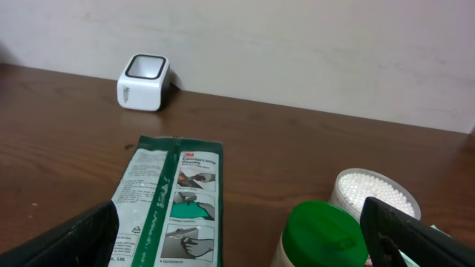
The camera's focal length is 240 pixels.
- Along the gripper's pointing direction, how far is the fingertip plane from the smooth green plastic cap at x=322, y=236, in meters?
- 0.069 meters
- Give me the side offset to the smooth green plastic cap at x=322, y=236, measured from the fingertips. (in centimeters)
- 7.0 centimeters right
